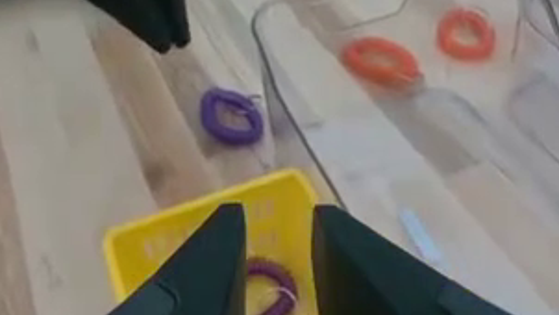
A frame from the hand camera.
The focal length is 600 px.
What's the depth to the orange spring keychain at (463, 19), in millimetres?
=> Roughly 494 millimetres.
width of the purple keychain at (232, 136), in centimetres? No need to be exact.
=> About 4 centimetres across.
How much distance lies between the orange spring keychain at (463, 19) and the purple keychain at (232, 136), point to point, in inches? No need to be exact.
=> Around 9 inches, point to point.
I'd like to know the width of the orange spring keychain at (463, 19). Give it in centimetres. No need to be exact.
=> About 4 centimetres.
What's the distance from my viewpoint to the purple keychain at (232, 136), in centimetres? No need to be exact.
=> About 42 centimetres.
